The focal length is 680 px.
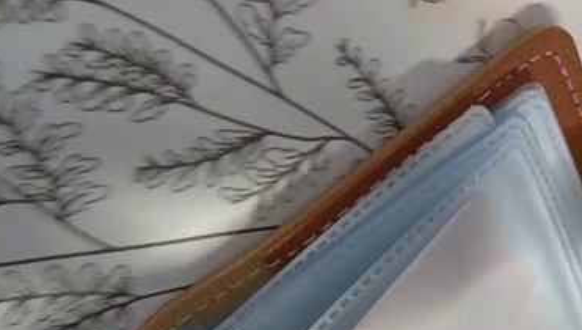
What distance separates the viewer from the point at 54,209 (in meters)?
0.090

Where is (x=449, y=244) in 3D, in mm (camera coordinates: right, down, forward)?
(24, 12, 99)

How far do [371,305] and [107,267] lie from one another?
1.41 inches

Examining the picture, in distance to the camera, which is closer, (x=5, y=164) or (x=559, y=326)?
(x=5, y=164)

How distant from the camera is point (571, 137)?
10.7cm

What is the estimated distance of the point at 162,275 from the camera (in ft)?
0.323

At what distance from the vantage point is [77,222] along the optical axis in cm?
9.1

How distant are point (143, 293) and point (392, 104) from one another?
0.044m

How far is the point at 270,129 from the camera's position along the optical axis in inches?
3.74

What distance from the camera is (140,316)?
10.0 centimetres

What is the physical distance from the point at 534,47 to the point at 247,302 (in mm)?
57

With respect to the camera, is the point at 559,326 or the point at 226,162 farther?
the point at 559,326

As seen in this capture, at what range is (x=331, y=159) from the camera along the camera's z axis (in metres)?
0.100

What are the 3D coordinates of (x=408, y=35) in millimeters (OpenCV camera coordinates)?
(17, -19, 96)

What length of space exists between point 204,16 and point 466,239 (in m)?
0.049

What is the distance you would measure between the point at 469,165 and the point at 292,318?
0.033 metres

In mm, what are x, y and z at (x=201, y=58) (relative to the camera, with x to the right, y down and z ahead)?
(-11, -13, 88)

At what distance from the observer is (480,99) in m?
0.100

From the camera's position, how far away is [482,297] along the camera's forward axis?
10.6cm

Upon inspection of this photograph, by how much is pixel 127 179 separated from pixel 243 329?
24 millimetres
